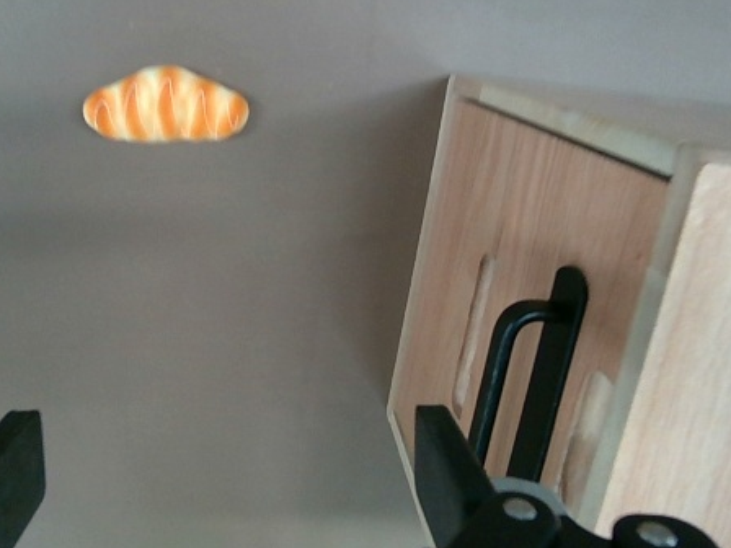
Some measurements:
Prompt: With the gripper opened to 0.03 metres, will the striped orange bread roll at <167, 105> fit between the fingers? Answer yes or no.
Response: no

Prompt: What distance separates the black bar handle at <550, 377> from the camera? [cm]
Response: Relative to the camera, the black bar handle at <550, 377> sits at a depth of 32.5 centimetres.

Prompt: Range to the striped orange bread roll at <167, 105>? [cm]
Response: The distance between the lens and the striped orange bread roll at <167, 105> is 51.5 centimetres.

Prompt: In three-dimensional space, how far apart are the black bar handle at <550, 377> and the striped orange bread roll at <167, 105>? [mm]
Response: The striped orange bread roll at <167, 105> lies at a distance from the black bar handle at <550, 377> of about 340 millimetres.

